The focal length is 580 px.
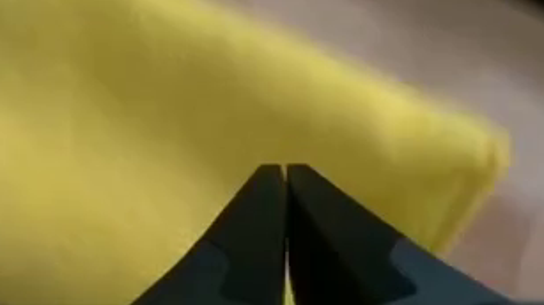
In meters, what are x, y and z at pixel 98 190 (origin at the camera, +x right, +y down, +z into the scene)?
(-0.043, 0.009, 0.142)

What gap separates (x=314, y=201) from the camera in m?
0.090

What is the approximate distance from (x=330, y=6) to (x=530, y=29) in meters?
0.065

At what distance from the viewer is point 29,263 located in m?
0.137

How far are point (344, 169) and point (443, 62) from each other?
0.167 ft

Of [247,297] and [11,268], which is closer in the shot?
[247,297]

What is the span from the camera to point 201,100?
0.144m

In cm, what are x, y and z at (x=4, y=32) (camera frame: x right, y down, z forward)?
(-6.7, -3.0, 13.7)

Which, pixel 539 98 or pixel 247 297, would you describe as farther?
pixel 539 98

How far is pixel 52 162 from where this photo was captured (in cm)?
14.0

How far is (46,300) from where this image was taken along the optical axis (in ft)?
0.454

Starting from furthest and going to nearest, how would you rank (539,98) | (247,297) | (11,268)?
1. (539,98)
2. (11,268)
3. (247,297)

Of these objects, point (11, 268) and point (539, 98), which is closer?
point (11, 268)

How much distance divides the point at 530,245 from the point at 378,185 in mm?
53

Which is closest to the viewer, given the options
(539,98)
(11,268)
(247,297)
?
(247,297)

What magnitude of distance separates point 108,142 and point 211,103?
28 millimetres

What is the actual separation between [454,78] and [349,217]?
0.343ft

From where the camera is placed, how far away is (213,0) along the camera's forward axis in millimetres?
161

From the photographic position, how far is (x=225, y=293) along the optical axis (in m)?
0.062

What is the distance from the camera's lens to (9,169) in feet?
0.452

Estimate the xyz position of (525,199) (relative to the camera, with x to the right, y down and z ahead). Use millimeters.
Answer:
(73, 13, 174)

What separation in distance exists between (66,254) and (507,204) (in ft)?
0.402

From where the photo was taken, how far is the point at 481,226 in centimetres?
17.0
